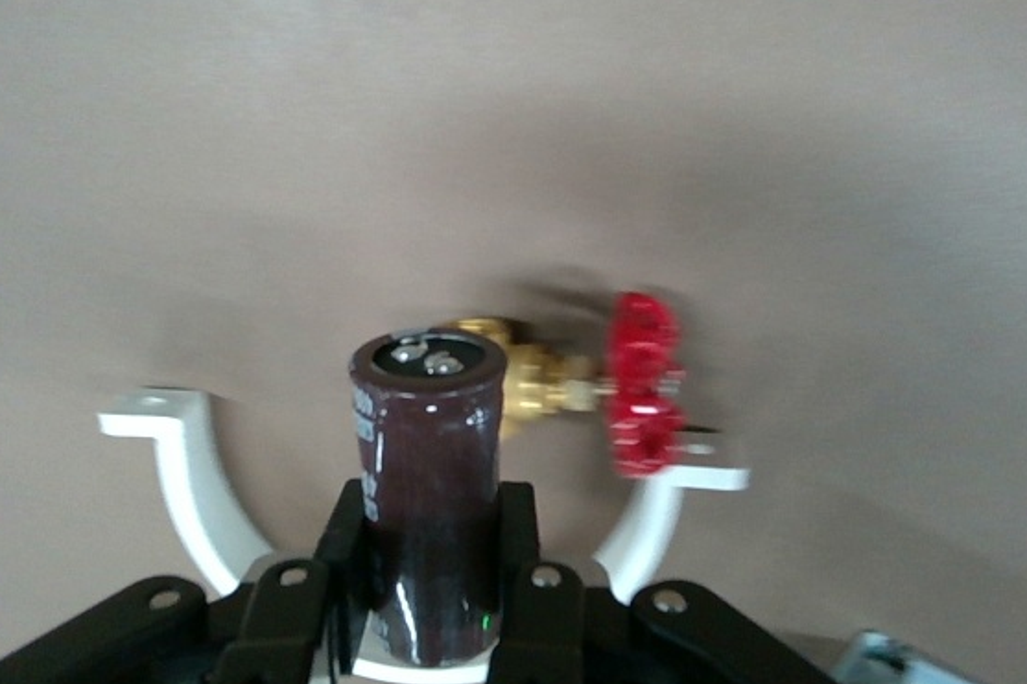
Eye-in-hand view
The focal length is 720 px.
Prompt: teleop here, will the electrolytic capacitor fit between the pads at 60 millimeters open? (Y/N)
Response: Y

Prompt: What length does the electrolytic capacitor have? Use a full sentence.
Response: The longest visible dimension of the electrolytic capacitor is 68 millimeters.

